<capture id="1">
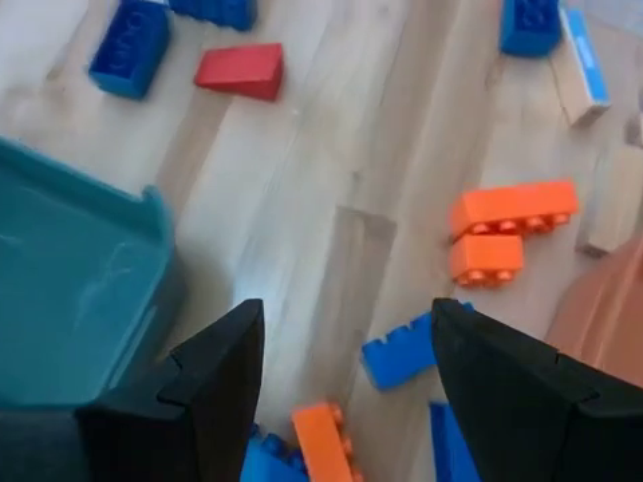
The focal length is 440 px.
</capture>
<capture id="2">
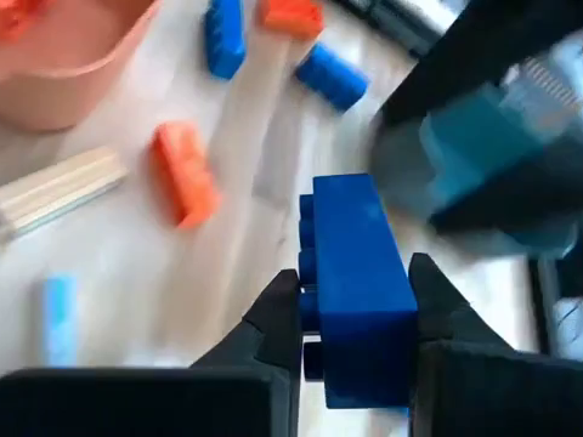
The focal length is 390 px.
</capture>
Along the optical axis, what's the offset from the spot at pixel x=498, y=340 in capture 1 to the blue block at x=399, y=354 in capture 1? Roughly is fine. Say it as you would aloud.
fourteen centimetres

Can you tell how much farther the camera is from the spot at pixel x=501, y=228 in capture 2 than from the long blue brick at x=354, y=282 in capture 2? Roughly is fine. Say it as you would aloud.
seven centimetres

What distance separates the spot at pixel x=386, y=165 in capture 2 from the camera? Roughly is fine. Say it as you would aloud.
thirty-seven centimetres

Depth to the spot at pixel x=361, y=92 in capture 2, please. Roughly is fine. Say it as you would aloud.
thirty-eight centimetres

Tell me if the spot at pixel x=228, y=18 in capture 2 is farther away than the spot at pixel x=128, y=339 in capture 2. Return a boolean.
true

